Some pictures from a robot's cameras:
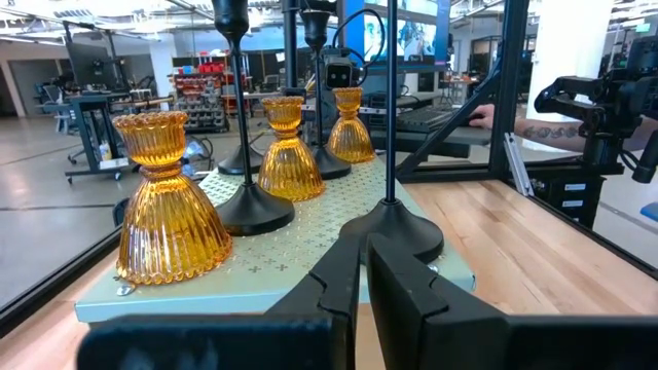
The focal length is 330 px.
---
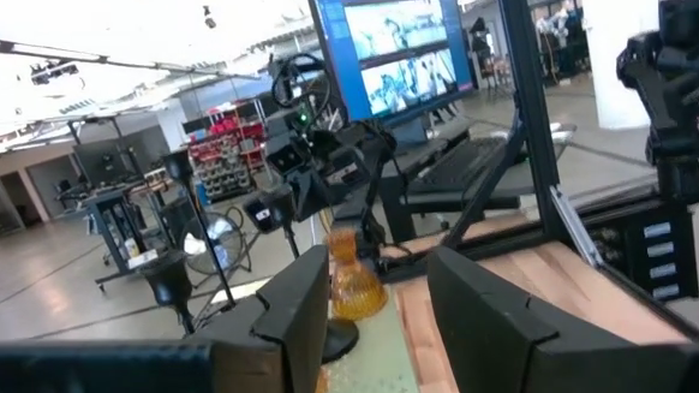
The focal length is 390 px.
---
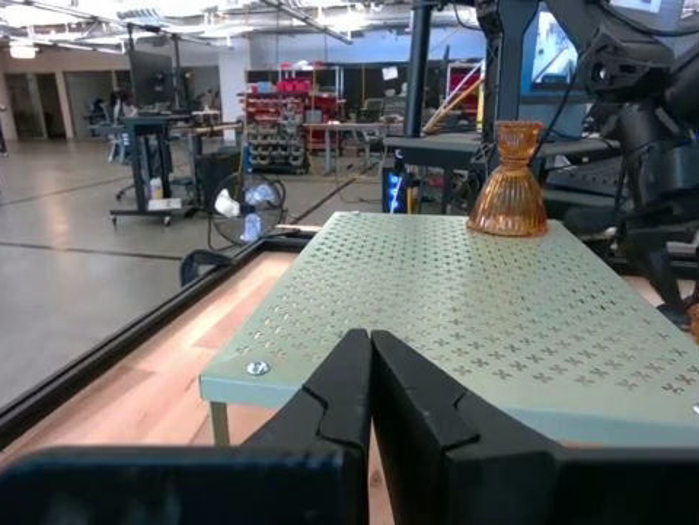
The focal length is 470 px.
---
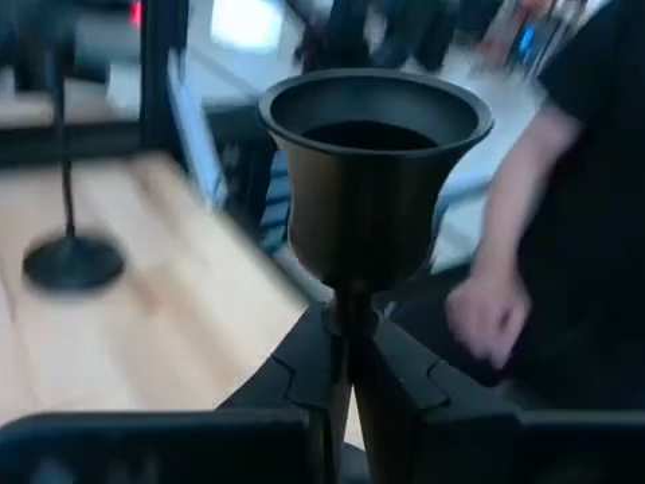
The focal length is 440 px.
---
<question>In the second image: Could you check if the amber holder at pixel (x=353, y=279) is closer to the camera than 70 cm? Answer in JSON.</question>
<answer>{"answer": true}</answer>
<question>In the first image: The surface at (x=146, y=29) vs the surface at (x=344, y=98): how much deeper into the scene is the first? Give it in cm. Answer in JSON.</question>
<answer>{"answer_cm": 362.9}</answer>
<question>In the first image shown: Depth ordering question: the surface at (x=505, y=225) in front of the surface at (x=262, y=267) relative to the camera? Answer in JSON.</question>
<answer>{"answer": false}</answer>
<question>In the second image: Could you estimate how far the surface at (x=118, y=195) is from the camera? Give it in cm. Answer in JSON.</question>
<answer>{"answer_cm": 367.3}</answer>
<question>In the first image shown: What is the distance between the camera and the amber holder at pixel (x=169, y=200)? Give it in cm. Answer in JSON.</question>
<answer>{"answer_cm": 21.2}</answer>
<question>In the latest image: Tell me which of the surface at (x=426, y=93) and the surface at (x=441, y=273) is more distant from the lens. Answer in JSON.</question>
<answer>{"answer": "surface at (x=441, y=273)"}</answer>
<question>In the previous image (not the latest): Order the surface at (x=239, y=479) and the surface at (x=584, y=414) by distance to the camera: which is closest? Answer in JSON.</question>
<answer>{"answer": "surface at (x=239, y=479)"}</answer>
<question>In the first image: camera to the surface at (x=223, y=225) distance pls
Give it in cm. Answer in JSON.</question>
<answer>{"answer_cm": 27.5}</answer>
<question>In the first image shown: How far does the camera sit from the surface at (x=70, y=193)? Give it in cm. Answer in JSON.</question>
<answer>{"answer_cm": 269.6}</answer>
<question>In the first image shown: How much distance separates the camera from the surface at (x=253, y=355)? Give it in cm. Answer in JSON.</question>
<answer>{"answer_cm": 3.6}</answer>
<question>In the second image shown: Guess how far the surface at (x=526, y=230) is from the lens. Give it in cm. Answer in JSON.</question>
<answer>{"answer_cm": 76.6}</answer>
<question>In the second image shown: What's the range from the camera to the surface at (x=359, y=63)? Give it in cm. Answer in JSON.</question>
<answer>{"answer_cm": 94.2}</answer>
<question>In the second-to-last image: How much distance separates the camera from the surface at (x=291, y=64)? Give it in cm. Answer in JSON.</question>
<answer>{"answer_cm": 405.9}</answer>
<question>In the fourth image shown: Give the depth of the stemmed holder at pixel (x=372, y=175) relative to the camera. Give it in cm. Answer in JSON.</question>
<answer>{"answer_cm": 7.0}</answer>
